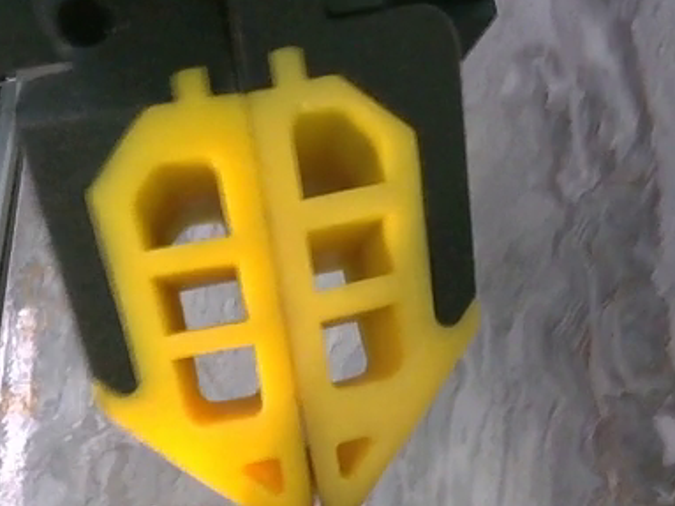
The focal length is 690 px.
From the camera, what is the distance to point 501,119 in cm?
37.5

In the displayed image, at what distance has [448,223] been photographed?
0.09 meters

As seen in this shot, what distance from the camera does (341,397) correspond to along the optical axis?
0.09 metres

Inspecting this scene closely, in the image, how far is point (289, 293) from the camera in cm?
8.5

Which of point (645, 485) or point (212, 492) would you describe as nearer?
point (212, 492)

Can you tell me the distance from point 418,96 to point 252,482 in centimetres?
5.4

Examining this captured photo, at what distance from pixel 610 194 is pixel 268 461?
31.2cm

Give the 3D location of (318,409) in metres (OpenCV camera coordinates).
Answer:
(-0.003, 0.021, 0.089)

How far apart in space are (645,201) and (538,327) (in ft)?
0.32

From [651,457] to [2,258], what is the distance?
0.987 feet

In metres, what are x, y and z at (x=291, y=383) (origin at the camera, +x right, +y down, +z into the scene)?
(-0.006, 0.017, 0.088)

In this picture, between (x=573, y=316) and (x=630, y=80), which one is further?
(x=630, y=80)

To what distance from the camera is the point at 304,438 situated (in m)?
0.09

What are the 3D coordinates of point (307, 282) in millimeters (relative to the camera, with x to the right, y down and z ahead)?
(-4, 4, 86)

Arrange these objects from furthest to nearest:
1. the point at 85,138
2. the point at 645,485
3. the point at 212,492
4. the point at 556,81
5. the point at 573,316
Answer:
the point at 556,81, the point at 573,316, the point at 645,485, the point at 212,492, the point at 85,138

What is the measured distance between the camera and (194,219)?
10.0 centimetres

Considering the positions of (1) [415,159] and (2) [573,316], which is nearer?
(1) [415,159]

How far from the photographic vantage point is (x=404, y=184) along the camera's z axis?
0.09 metres

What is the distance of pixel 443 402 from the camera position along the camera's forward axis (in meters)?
0.30

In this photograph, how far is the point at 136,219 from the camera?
3.22 inches

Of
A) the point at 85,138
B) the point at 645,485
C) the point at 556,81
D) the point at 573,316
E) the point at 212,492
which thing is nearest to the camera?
the point at 85,138

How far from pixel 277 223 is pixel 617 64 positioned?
14.82 inches

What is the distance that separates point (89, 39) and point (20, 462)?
22.7cm
